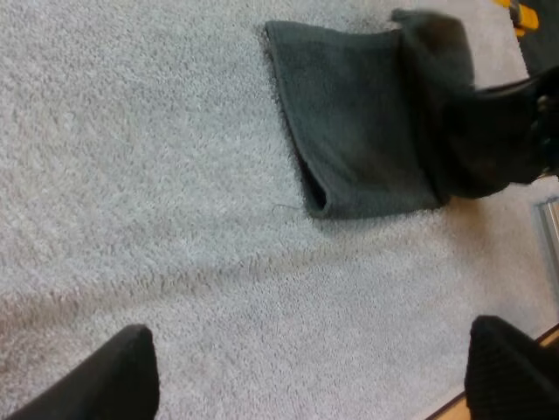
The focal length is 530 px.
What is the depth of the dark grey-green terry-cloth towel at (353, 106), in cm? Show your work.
Real size ≈ 14.5 cm
Endpoints: (335, 31), (380, 215)
Size in pixels = √((380 − 335)² + (215 − 31)²) = 189 px
Distance from the camera = focal length × real size / size in pixels = 530 × 14.5 / 189 = 40.7 cm
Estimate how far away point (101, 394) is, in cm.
7.4
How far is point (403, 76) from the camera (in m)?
0.452
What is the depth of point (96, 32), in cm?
28.3
